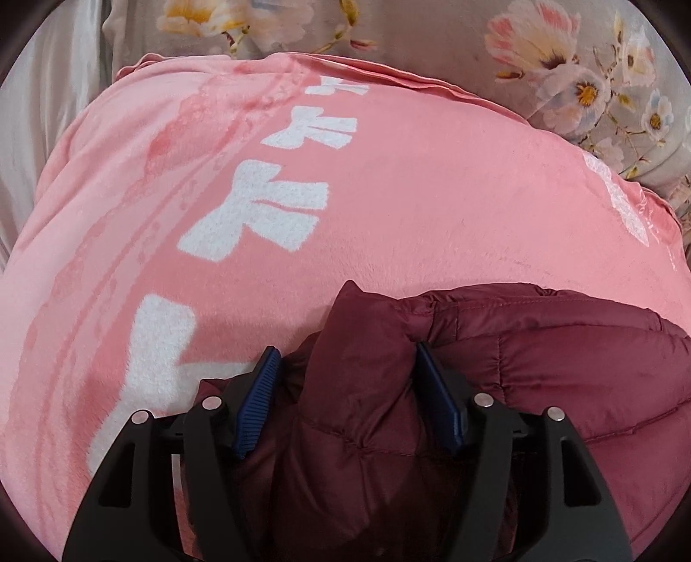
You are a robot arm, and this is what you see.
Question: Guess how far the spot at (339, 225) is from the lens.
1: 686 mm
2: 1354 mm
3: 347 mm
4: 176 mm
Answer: 4: 176 mm

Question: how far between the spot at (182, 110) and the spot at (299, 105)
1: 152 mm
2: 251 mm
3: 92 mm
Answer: 1: 152 mm

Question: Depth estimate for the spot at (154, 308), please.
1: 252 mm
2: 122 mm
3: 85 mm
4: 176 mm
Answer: 2: 122 mm

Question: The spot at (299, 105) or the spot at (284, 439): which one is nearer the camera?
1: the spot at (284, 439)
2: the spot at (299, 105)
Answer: 1: the spot at (284, 439)

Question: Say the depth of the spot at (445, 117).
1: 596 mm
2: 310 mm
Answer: 2: 310 mm

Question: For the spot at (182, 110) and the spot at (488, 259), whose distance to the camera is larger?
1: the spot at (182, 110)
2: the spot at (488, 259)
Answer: 1: the spot at (182, 110)

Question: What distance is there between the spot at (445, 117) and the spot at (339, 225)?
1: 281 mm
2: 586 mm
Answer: 1: 281 mm

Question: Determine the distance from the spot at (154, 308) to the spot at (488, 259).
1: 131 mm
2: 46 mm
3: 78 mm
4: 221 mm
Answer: 4: 221 mm

